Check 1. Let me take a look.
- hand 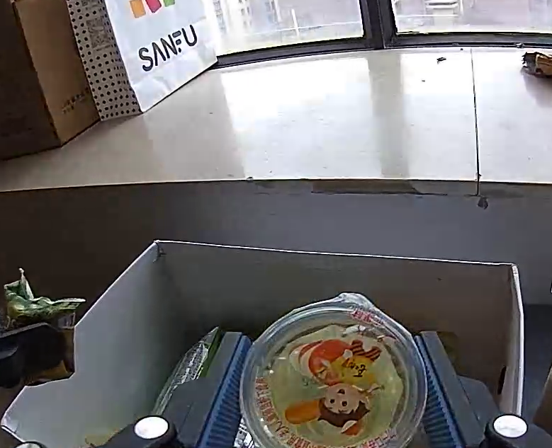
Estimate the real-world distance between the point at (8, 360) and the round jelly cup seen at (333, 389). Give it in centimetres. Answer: 12.4 centimeters
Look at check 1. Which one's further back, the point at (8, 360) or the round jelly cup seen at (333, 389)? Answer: The point at (8, 360)
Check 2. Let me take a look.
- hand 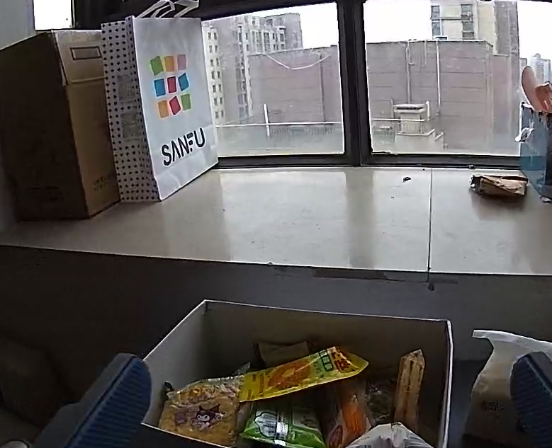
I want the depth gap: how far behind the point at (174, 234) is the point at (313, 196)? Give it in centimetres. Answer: 12.1 centimeters
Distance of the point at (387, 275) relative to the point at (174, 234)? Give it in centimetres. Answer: 36.2 centimeters
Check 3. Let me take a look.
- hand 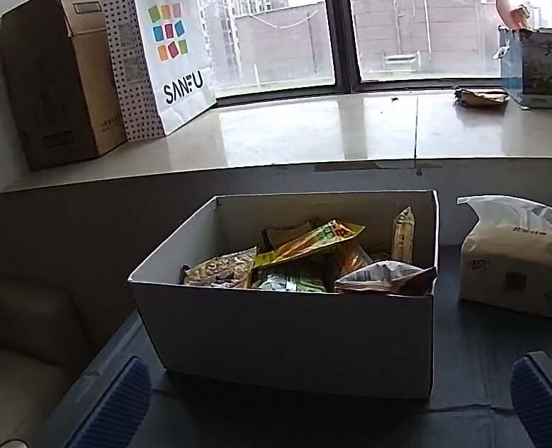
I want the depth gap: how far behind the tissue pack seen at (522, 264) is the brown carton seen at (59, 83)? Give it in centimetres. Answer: 44.8 centimeters
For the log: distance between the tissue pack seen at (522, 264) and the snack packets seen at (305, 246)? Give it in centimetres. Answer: 23.9 centimeters
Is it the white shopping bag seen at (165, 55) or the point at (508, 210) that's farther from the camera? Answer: The white shopping bag seen at (165, 55)
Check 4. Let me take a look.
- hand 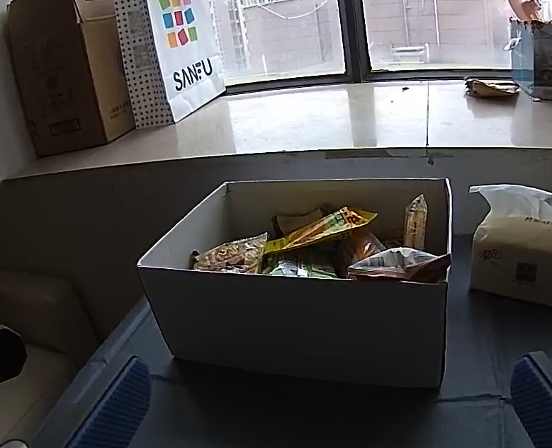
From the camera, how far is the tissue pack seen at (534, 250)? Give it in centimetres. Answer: 39.6 centimeters
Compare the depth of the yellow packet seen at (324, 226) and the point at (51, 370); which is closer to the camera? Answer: The yellow packet seen at (324, 226)
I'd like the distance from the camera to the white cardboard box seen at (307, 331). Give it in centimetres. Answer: 37.2 centimeters
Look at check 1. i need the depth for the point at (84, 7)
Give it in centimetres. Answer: 65.8 centimeters
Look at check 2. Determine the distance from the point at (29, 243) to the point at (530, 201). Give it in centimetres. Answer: 95.0 centimeters
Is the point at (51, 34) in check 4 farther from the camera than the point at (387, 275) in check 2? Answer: Yes
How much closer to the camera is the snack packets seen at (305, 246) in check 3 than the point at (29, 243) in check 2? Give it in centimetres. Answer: 28.3 centimeters
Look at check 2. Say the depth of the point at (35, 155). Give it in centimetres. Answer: 84.3 centimeters
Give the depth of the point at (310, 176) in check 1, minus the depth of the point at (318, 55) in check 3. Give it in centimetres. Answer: -72.1 centimeters
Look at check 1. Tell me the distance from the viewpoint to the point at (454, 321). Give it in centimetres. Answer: 27.9 centimeters
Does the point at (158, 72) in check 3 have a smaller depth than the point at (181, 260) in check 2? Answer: No
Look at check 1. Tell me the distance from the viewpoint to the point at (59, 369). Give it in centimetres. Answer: 16.2 centimeters
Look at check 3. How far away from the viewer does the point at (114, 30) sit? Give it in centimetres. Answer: 87.6 centimeters
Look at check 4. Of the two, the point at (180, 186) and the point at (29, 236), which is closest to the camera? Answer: The point at (180, 186)
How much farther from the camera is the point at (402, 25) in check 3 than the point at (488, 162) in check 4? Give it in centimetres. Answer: 46.9 centimeters
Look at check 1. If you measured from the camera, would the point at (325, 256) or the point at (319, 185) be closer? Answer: The point at (325, 256)
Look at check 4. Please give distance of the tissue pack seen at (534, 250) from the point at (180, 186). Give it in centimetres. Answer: 53.4 centimeters
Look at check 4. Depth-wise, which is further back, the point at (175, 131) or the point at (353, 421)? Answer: The point at (175, 131)
